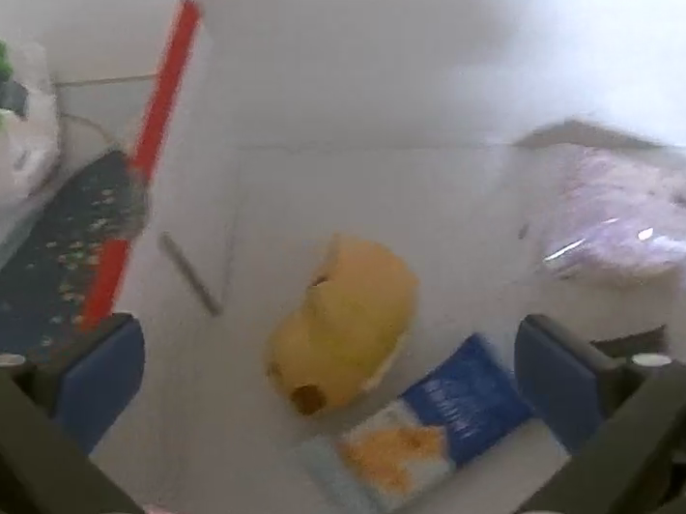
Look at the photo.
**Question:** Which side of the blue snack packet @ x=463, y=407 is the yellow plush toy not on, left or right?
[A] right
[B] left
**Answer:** [A] right

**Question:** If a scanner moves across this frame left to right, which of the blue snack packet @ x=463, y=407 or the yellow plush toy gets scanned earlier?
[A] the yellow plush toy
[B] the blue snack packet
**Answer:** [A] the yellow plush toy

